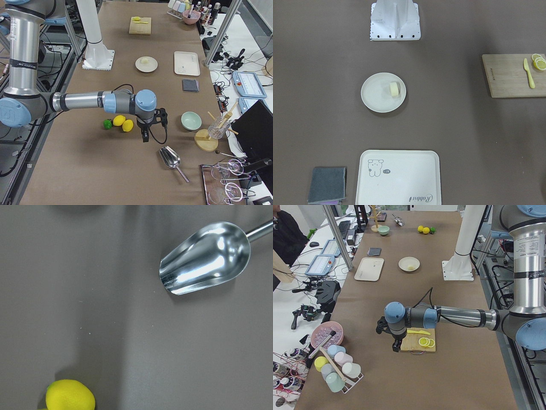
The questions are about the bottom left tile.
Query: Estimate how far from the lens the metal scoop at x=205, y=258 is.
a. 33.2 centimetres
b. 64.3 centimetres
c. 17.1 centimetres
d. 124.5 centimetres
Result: a.
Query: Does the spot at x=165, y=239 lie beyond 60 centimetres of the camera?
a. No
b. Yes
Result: a.
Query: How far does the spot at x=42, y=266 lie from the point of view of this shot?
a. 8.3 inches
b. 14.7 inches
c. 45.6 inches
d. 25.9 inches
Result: b.
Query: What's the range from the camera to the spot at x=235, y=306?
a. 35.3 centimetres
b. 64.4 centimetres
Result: a.
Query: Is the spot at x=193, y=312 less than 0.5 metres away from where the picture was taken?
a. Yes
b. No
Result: a.
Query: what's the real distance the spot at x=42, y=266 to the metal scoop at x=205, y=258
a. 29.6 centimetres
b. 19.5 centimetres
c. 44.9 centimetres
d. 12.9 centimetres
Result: a.
